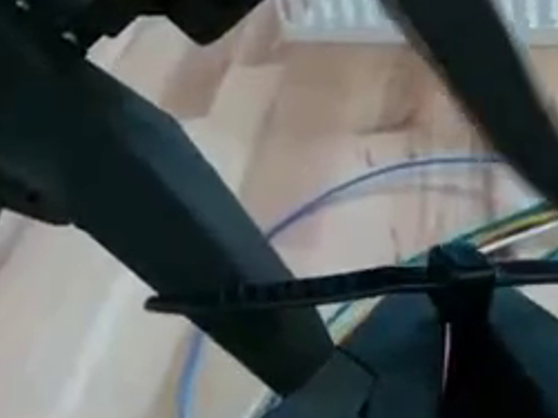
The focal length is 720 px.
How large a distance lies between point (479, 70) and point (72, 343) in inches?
11.12

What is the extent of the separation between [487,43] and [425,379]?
0.137ft

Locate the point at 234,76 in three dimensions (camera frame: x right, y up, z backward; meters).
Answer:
(-0.027, 0.085, -0.465)

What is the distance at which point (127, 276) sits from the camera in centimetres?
35.4

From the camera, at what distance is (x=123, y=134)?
104 millimetres

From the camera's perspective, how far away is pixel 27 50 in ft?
0.34

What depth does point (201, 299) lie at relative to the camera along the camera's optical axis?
10.3cm

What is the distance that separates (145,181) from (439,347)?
0.05m

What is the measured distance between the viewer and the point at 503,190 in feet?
1.08

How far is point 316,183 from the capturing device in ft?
1.21

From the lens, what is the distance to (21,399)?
1.039 feet

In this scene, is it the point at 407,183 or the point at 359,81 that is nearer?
the point at 407,183

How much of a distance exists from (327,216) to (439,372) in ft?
0.91

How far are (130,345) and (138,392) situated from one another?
0.03 m

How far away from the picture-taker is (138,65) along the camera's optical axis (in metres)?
0.50

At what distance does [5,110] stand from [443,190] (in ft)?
0.87

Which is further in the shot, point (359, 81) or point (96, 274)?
point (359, 81)

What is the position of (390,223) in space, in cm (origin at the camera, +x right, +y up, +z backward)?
(5.3, -0.7, -33.5)

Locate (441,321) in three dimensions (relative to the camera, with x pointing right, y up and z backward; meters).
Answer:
(0.020, -0.013, -0.085)

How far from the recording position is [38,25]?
112mm
